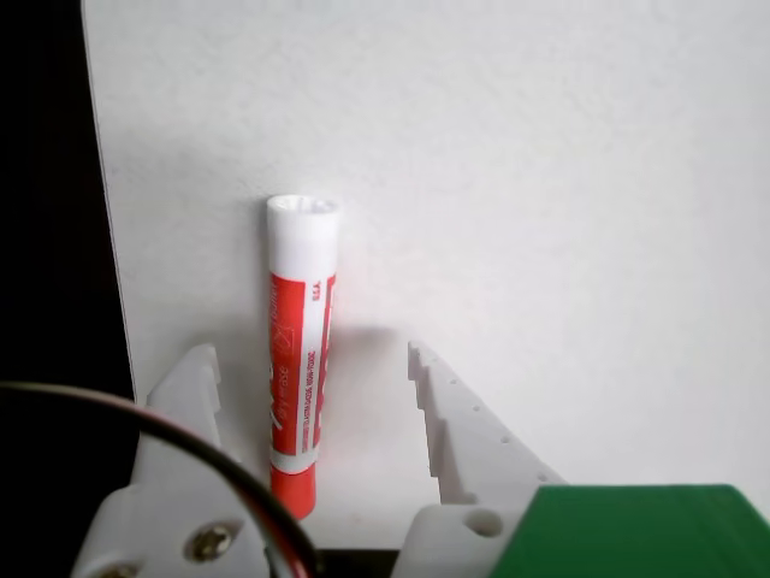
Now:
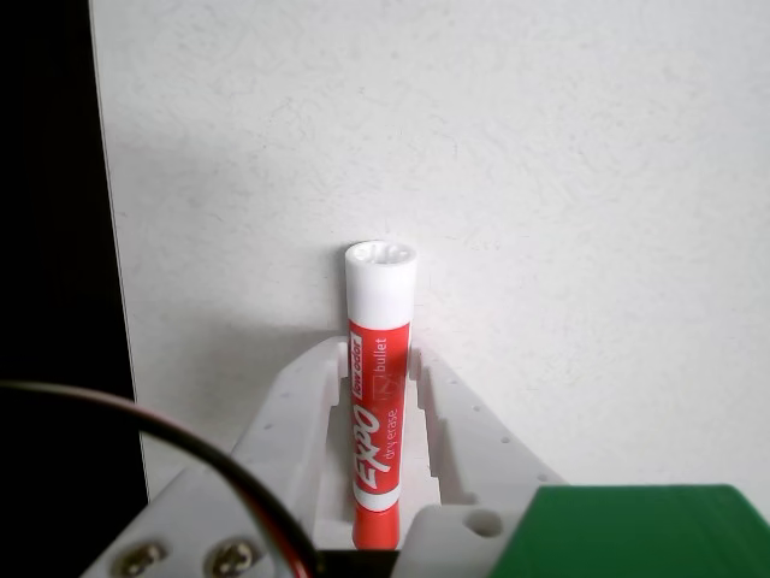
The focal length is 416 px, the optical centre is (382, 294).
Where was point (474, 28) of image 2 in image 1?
out of view
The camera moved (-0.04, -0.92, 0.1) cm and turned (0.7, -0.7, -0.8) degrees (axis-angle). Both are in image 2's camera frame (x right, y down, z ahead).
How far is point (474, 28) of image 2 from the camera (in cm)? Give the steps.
Same point in image 1: out of view, so can't triangulate
Depth by eye: about 11.3 cm
